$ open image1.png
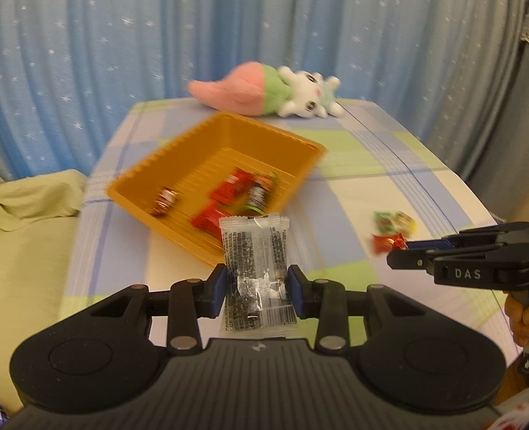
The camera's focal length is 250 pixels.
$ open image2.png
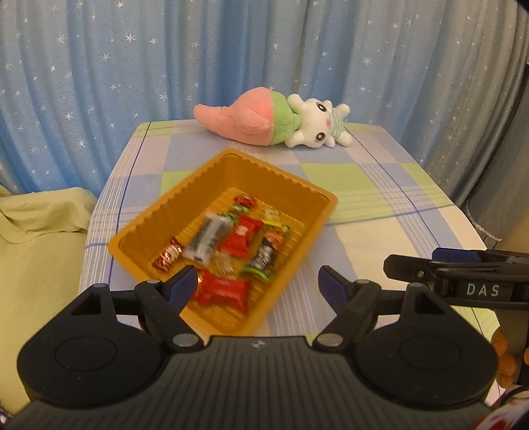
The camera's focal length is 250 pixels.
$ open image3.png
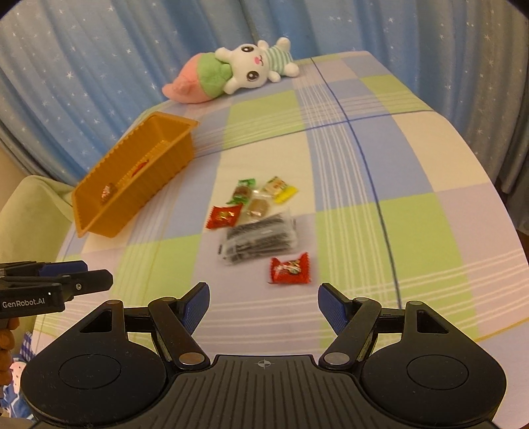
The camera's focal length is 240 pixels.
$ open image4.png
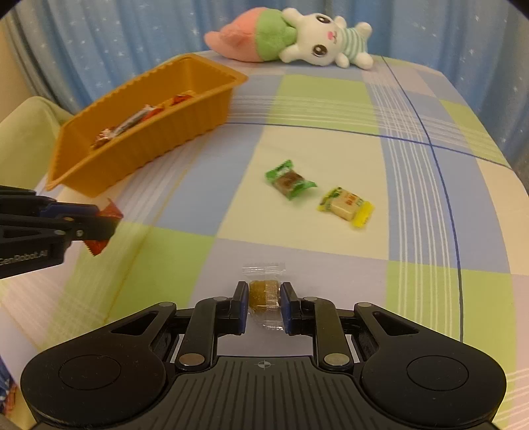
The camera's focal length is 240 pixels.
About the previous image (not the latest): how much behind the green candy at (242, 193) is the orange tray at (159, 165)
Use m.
0.053
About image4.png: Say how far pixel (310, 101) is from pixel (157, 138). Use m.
0.219
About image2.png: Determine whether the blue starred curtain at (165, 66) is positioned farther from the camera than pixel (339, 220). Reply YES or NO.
YES.
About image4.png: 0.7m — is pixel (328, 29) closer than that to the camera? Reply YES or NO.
YES.
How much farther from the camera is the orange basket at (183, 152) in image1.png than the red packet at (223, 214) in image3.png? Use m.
0.093
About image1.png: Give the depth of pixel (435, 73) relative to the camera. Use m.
0.724
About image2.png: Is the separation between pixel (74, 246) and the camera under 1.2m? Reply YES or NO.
YES.
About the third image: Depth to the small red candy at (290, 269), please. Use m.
0.228
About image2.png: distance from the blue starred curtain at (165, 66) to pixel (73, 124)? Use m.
0.366
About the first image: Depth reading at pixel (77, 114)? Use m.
0.635
